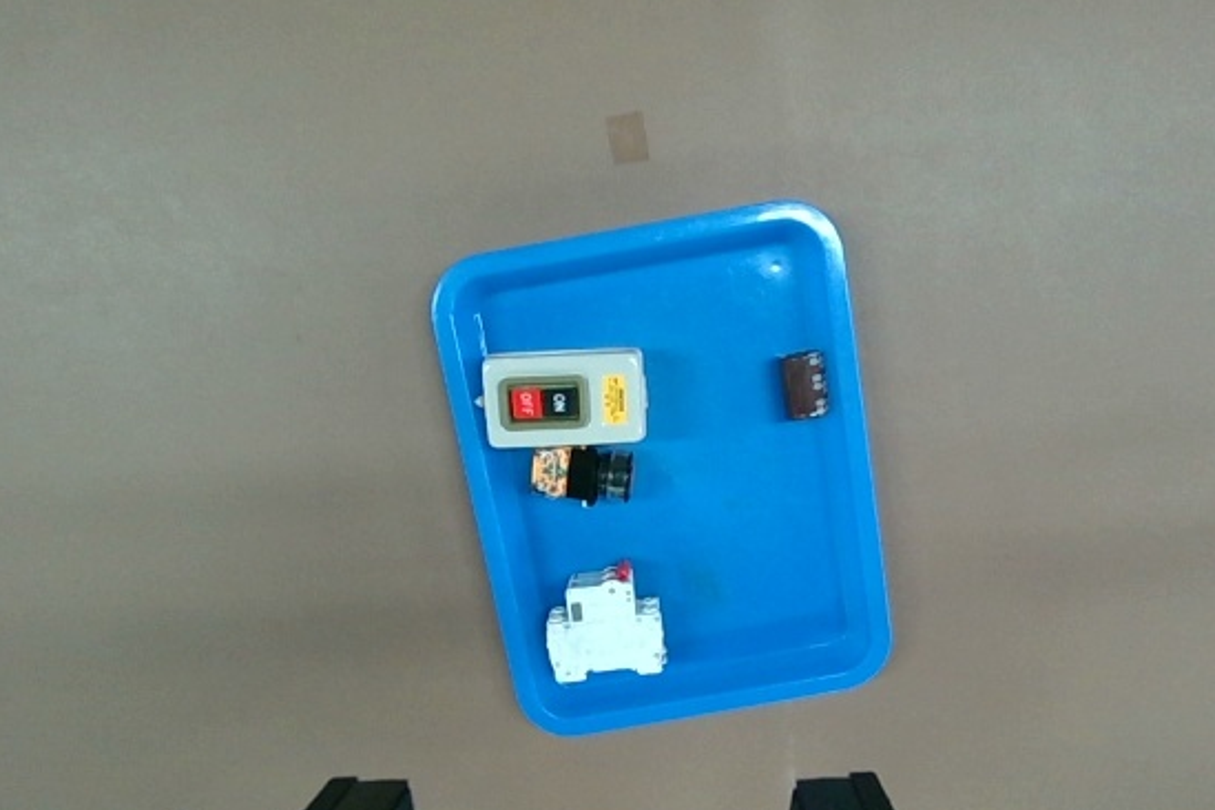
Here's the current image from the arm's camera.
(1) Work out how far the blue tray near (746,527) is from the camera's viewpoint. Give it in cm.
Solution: Estimated at 60.0 centimetres.
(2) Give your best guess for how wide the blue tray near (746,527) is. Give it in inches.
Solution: Approximately 10.3 inches.
